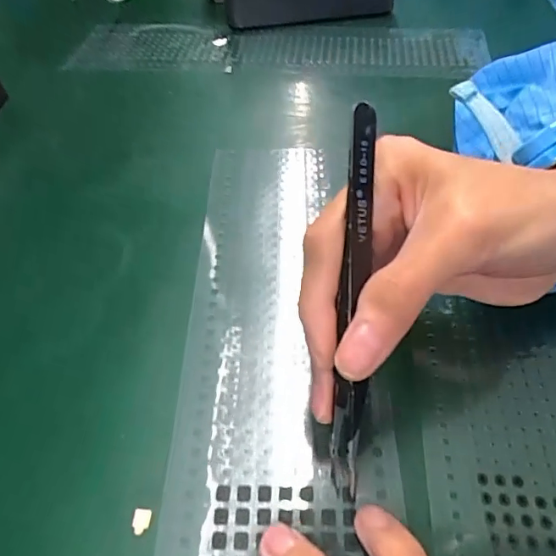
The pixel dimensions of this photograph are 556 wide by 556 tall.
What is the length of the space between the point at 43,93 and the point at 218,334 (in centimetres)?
23.2

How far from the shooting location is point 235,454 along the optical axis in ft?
0.580

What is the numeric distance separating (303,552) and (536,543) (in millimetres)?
74

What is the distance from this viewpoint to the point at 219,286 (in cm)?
22.2

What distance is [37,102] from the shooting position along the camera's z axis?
1.051 feet

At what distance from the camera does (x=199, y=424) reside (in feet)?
0.603

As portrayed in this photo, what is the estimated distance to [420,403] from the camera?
20.6cm

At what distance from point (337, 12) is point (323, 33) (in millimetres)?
30

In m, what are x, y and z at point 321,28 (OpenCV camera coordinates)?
(0.033, -0.187, 0.360)

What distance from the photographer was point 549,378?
0.211 m

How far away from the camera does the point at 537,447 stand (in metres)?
0.192

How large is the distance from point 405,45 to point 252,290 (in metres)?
0.236

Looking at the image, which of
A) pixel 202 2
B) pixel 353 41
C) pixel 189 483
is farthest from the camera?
pixel 202 2

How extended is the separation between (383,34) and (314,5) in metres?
0.061

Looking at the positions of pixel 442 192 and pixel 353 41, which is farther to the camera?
pixel 353 41

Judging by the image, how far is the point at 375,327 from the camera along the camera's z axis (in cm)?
14.3

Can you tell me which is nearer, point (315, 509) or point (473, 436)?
point (315, 509)

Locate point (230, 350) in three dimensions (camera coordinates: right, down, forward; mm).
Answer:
(-19, 29, 201)

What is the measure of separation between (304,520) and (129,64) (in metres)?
0.313

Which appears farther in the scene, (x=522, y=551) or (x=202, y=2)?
(x=202, y=2)

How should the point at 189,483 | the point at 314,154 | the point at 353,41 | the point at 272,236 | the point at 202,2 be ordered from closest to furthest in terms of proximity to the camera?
the point at 189,483, the point at 272,236, the point at 314,154, the point at 353,41, the point at 202,2

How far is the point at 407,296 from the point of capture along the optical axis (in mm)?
141

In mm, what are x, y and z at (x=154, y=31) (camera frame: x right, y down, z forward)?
(-93, -185, 363)
